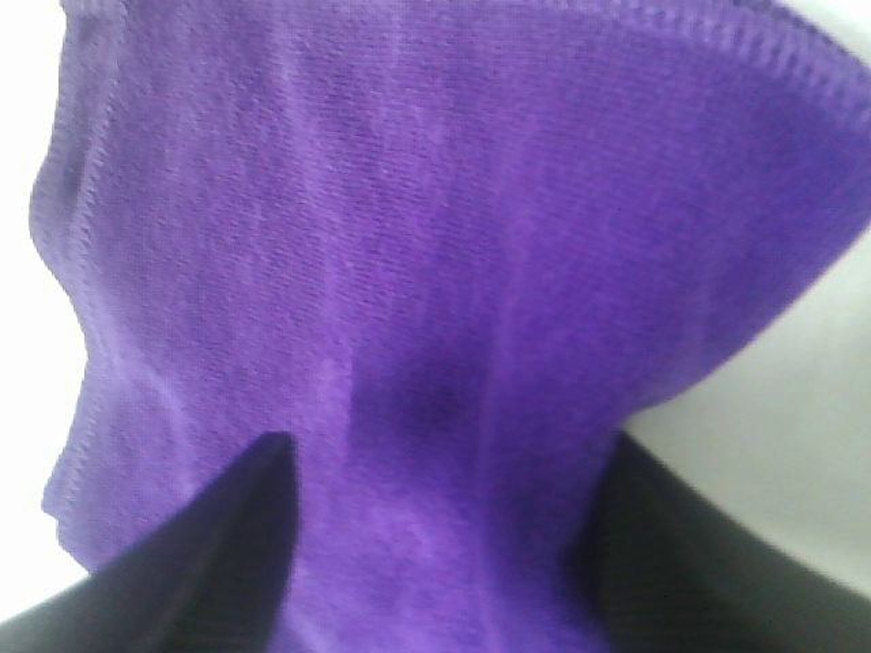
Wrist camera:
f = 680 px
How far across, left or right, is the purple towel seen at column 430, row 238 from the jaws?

Should be 0.1 cm to the left.

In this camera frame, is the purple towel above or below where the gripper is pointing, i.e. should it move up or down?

The gripper should go up.

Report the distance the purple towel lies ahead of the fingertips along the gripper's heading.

0.8 cm along the approach axis.

